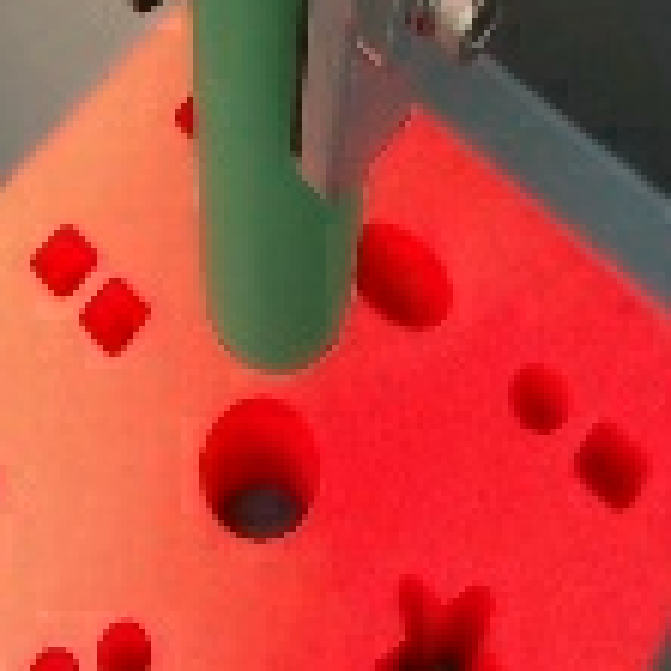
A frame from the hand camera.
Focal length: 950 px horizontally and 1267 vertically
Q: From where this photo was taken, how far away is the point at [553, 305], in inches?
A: 12.4 in
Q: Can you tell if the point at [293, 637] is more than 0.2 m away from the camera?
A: Yes
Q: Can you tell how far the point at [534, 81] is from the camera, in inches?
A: 16.1 in
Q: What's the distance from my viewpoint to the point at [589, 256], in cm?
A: 32.3 cm
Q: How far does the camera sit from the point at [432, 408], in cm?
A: 29.8 cm
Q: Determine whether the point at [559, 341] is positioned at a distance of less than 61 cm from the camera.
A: Yes
